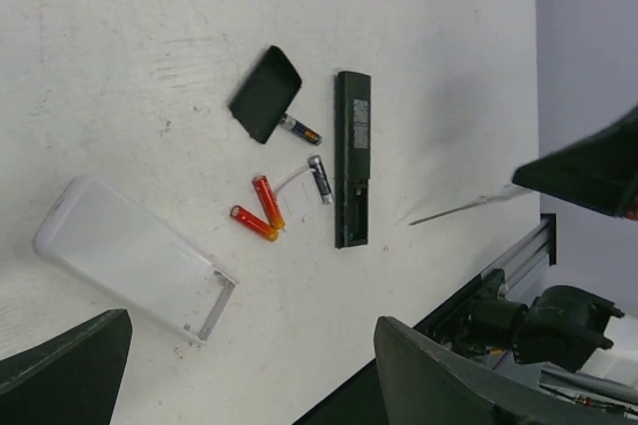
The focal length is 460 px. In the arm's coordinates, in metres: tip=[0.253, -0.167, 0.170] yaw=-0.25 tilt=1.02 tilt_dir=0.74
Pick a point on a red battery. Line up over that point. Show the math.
Red battery: pixel (238, 214)
Where the gripper would land: (84, 280)
Error right in the image: about 0.108 m
Error up in the image: about 0.041 m
Image right, in the arm's axes = (cos(yaw), sin(yaw)) = (cos(-0.25), sin(-0.25)) = (0.969, -0.247)
Image up, in the arm's axes = (-sin(yaw), cos(yaw)) = (0.247, 0.969)
Move = error right * image right + error up * image up = 0.108 * (0.969, -0.247) + 0.041 * (0.247, 0.969) = (0.115, 0.013) m
Goal = tip + move = (0.253, -0.167) + (0.115, 0.013) = (0.368, -0.154) m
Distance to move = sqrt(0.115^2 + 0.013^2) = 0.116 m
Lined up to begin with (within 0.02 m)? 0.116 >= 0.02, so no
